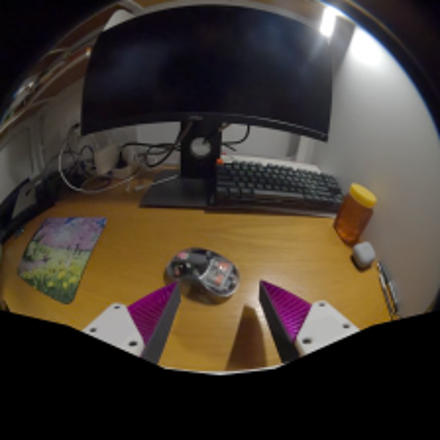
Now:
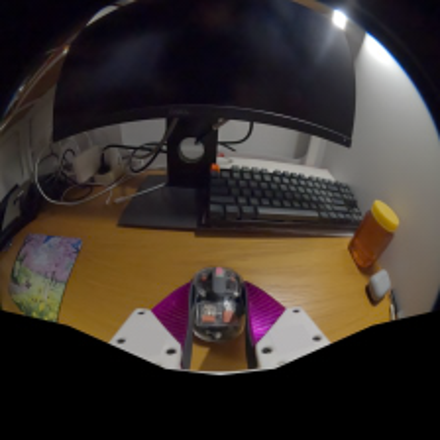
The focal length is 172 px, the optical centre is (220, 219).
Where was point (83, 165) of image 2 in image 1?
[103, 160]
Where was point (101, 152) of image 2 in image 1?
[119, 149]
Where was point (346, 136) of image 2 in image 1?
[324, 133]
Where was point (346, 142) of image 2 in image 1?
[324, 137]
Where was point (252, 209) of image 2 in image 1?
[249, 190]
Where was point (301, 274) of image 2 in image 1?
[290, 240]
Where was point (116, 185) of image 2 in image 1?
[133, 178]
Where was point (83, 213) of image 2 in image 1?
[105, 199]
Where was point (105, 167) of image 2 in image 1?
[122, 163]
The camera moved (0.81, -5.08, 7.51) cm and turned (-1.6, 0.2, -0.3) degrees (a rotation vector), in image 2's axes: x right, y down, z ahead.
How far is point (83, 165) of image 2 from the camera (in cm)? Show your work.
Same point in image 1: (103, 160)
Lens distortion: too large to triangulate
Depth ~ 32.5 cm
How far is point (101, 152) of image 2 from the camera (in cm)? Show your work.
Same point in image 1: (119, 149)
Lens distortion: too large to triangulate
Depth ~ 37.9 cm
